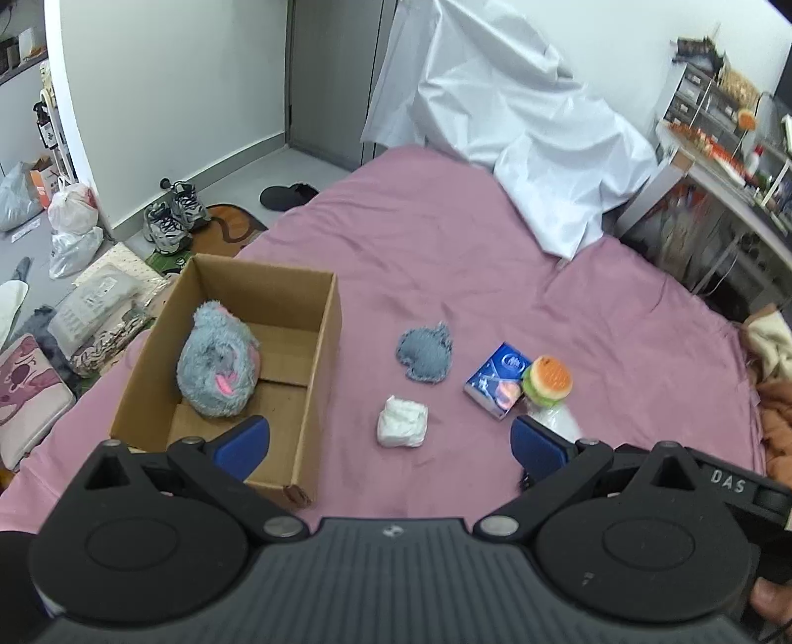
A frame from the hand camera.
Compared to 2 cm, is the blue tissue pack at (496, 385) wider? Yes.
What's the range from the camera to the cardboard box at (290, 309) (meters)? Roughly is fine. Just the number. 0.38
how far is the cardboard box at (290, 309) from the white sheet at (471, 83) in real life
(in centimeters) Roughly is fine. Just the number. 65
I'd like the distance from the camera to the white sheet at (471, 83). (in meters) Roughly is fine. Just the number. 0.66
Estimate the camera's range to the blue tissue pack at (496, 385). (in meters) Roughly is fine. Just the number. 0.36
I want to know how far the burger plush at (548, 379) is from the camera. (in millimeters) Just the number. 339
